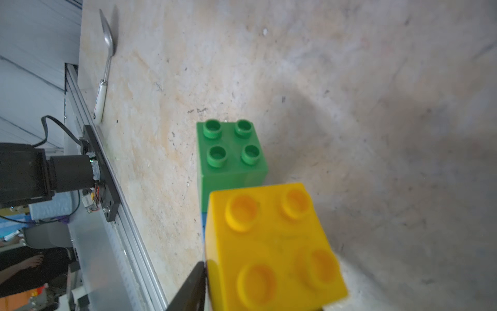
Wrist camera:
The fingertips would come level with the spoon after a forward move of 290 millimeters.
In the tool frame, the up-or-down offset from the tool line to the spoon is 140 millimeters up.
Judging by the wrist camera, the tool tip reaches alignment with the green brick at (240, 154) by moving up.
The fingertips would come level with the green brick after a forward move of 19 millimeters.
The spoon lies to the gripper's left.
